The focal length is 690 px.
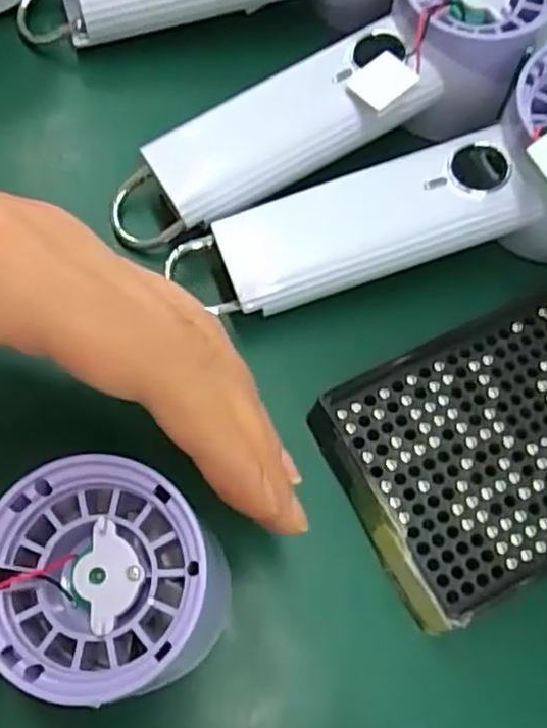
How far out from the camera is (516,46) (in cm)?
26.7

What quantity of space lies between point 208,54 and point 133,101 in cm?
4.2

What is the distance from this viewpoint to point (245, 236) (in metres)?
0.264

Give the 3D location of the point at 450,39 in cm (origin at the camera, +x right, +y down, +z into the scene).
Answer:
(6.5, -12.0, 27.3)

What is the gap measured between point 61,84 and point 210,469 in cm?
23.6

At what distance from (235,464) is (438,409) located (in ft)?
0.366

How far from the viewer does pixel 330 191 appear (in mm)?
268

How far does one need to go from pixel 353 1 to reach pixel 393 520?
0.767 ft

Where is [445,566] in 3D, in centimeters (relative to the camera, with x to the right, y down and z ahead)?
(5.7, 6.8, 23.1)

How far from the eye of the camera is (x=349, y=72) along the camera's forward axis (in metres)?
0.278

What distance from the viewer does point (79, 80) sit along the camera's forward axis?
0.321 meters

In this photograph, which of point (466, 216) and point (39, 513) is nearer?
point (39, 513)

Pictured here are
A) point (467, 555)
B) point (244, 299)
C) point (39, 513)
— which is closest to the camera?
point (39, 513)

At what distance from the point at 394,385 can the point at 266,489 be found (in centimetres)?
10.0

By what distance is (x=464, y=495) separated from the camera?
241mm

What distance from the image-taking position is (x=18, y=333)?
14.8 centimetres

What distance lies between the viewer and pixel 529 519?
240 mm

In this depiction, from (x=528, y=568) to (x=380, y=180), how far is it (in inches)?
5.81

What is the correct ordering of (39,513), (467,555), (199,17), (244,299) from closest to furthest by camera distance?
(39,513), (467,555), (244,299), (199,17)

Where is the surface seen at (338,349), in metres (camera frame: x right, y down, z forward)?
(0.025, -0.005, 0.273)

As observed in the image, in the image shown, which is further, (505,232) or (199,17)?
(199,17)

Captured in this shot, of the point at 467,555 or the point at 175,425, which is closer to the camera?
the point at 175,425

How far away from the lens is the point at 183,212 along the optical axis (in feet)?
0.877
